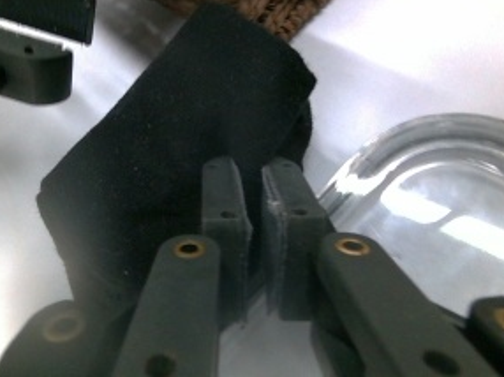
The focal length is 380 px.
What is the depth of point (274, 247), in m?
0.077
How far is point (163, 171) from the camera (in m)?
0.095
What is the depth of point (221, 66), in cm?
10.2
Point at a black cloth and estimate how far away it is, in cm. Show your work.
Pixel: (214, 103)
Opposite edges: (72, 289), (290, 49)
Size in the image = sqrt((290 - 72)^2 + (289 - 49)^2) = 324 px
Actual size: about 8.2 cm
Distance from the camera = focal length * actual size / size in the image = 380 * 8.2 / 324 = 9.6 cm
